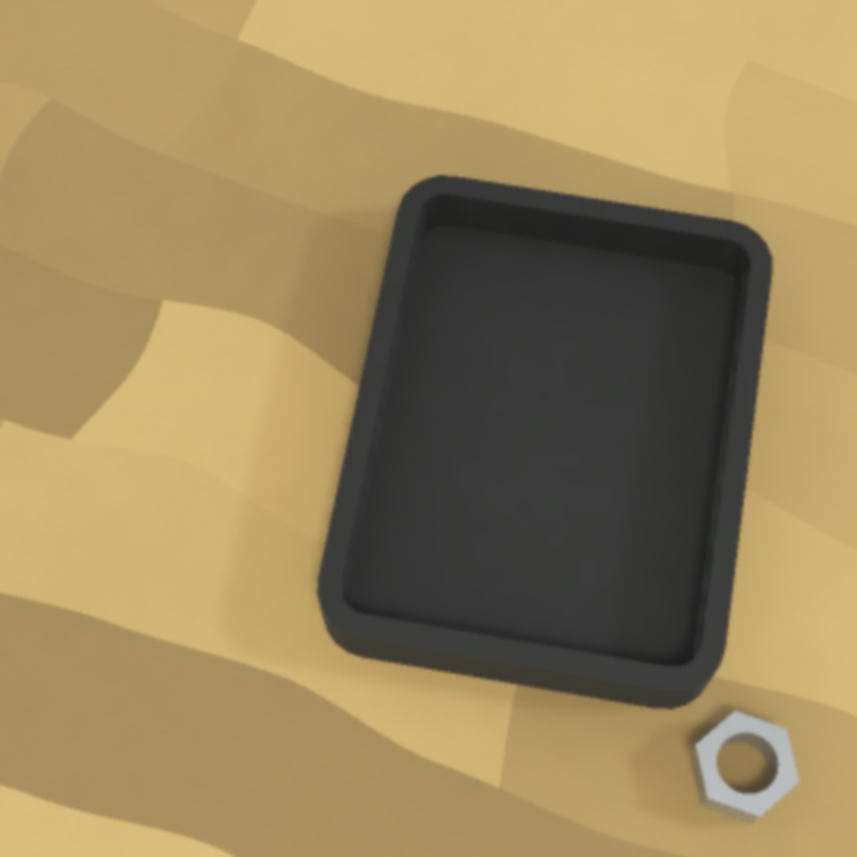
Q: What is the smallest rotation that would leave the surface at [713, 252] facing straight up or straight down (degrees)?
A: 90°
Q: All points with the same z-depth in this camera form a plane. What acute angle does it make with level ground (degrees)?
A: 23°
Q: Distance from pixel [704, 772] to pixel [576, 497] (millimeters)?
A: 68 mm
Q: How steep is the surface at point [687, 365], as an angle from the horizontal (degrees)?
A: 0°
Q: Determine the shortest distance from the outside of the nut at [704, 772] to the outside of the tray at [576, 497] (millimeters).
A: 8 mm
